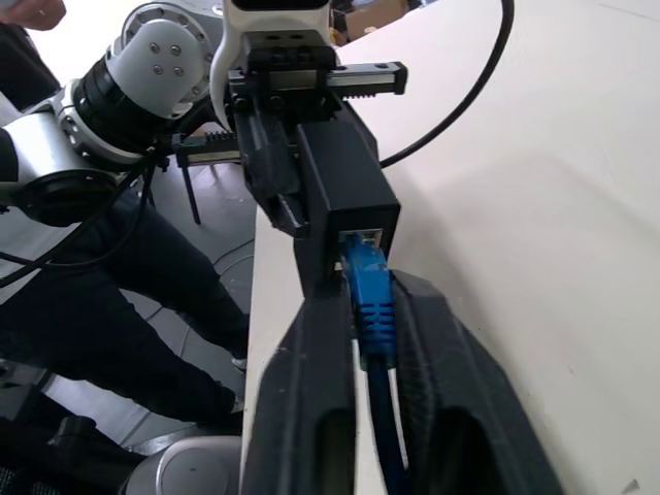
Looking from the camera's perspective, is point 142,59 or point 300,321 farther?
point 142,59

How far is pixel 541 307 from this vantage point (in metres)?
0.199

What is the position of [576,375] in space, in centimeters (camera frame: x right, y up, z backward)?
(10.7, -5.5, -17.3)

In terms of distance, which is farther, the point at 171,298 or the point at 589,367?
the point at 171,298

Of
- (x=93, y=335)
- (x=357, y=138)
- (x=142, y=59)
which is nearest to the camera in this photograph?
(x=357, y=138)

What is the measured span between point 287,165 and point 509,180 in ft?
0.635

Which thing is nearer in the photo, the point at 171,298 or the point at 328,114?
the point at 328,114

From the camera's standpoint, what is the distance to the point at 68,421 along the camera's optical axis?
1.589ft

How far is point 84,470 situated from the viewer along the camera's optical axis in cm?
45.8

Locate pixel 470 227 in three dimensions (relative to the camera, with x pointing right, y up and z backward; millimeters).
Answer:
(90, 12, -253)

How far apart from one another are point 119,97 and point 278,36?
0.123m

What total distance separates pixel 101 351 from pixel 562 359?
66.0 centimetres

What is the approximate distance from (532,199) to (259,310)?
0.185 meters

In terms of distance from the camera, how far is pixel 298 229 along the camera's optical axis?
118 millimetres

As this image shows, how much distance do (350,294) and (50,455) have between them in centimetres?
50.9

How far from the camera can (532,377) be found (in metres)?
0.179

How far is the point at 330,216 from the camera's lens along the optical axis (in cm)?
10.4

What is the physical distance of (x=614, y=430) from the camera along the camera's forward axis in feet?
0.508

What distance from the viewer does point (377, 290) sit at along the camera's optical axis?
0.090 meters

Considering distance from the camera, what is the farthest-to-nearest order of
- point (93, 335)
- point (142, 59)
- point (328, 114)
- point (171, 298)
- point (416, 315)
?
point (171, 298)
point (93, 335)
point (142, 59)
point (328, 114)
point (416, 315)

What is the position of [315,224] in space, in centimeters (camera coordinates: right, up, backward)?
(-0.3, 0.6, -11.3)

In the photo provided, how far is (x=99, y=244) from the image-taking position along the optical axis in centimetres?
62.5

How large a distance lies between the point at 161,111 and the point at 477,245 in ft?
0.668
